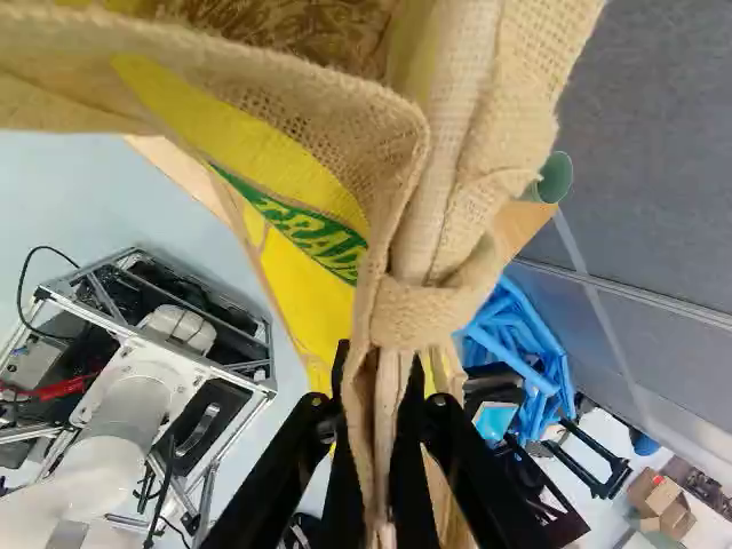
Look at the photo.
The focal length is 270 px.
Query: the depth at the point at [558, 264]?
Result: 102.0 cm
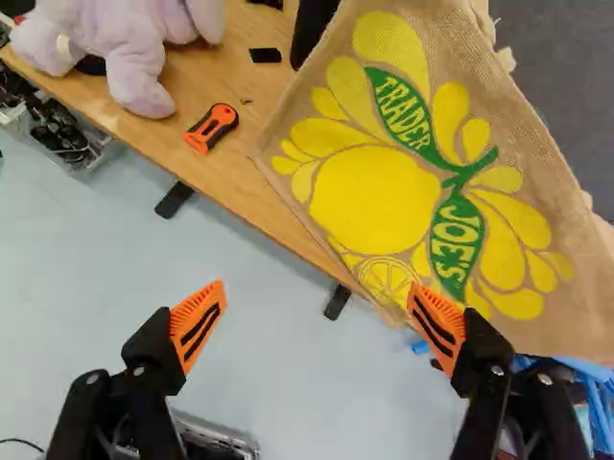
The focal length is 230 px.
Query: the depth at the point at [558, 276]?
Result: 21.4 cm
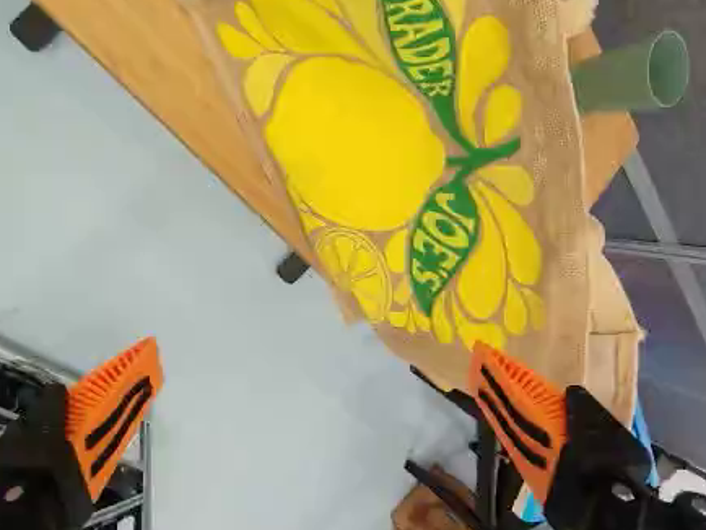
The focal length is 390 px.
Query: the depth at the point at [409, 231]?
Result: 38.4 cm
